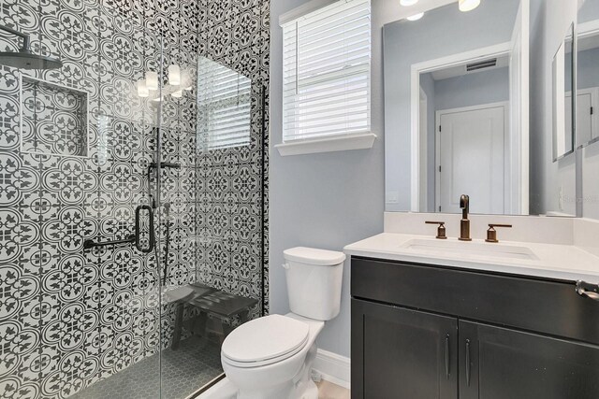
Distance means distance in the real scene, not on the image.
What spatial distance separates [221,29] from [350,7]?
3.82 feet

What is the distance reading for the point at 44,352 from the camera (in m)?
1.47

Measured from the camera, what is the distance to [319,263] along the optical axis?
1.55 m

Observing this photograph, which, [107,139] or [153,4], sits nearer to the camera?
[107,139]

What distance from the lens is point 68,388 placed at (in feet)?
5.08

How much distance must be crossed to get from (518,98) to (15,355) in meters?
2.72

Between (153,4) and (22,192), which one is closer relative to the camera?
(22,192)

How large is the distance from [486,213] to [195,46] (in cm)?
258

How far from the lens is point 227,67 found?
2.15 m

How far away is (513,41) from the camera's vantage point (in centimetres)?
134

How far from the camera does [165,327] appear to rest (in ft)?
5.82

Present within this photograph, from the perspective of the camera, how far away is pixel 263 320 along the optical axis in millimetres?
1504

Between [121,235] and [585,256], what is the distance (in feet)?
7.45

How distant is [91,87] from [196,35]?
1224 mm

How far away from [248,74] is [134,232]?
55.1 inches

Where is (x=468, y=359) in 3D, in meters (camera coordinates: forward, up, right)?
(0.98, -0.55, 0.58)

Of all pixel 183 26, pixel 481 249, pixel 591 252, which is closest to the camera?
pixel 591 252

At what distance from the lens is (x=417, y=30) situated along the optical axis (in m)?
1.55

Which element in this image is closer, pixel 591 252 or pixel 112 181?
pixel 591 252

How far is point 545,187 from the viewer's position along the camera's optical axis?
50.6 inches

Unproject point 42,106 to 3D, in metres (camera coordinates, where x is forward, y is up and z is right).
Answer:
(1.47, 0.48, -1.33)

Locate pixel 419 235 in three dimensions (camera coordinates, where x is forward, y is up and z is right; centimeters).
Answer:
(155, -19, 66)

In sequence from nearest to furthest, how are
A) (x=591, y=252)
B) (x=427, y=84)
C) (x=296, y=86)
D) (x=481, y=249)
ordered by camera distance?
(x=591, y=252), (x=481, y=249), (x=427, y=84), (x=296, y=86)
